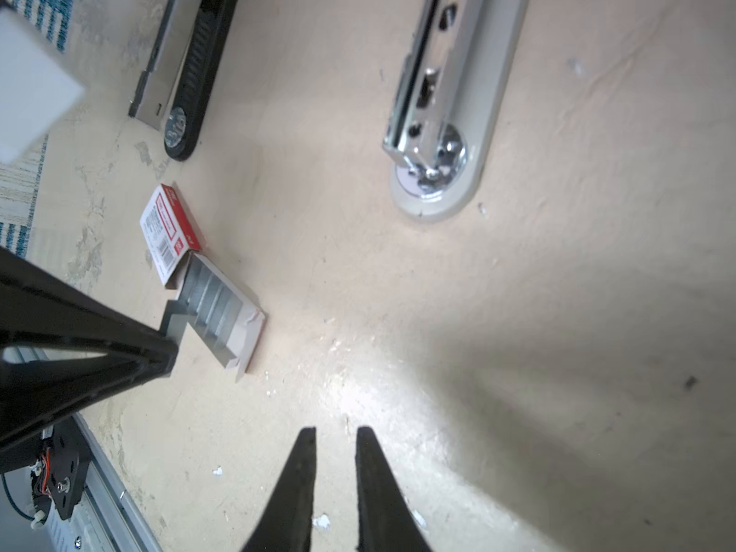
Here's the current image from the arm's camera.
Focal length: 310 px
What's the camera depth reading for the black stapler bar located at (x=196, y=71)?
A: 45 centimetres
B: 21 centimetres
C: 10 centimetres
D: 95 centimetres

B

What's the camera depth reading for the spot at (x=350, y=180)?
A: 24 centimetres
B: 16 centimetres

B

What's the camera depth reading for the spot at (x=38, y=63)?
A: 7 centimetres
B: 12 centimetres

A

What's the camera depth reading for the spot at (x=14, y=204)?
A: 45 centimetres
B: 169 centimetres
C: 329 centimetres
D: 87 centimetres

A

What's the camera depth reading for the spot at (x=321, y=502)?
A: 10 centimetres
B: 7 centimetres
C: 15 centimetres

C

